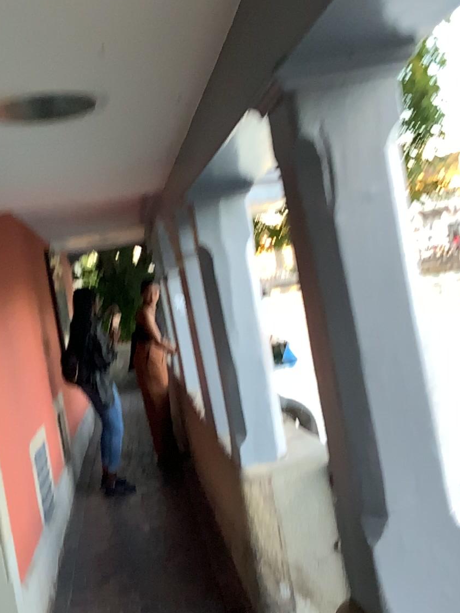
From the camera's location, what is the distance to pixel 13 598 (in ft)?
12.0

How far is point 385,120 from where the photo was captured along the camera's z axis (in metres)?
1.74

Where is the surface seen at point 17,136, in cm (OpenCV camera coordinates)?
(-69, -55, 282)

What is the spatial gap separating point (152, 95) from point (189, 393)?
2.19 meters

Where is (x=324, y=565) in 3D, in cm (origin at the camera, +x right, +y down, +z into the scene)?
(39, 107, 355)

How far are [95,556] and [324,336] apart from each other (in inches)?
139

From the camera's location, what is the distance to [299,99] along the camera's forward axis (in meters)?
1.77

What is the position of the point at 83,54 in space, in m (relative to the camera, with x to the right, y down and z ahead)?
(-0.35, -0.60, 2.07)

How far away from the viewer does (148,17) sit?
6.24 ft

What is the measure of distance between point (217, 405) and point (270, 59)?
8.98 ft

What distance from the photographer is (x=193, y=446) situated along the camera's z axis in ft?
15.0

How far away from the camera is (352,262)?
1731 mm

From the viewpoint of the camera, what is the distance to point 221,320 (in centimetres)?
358

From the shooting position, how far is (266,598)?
3552 millimetres

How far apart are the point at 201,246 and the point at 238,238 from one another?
0.22 metres

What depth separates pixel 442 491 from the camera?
5.71ft
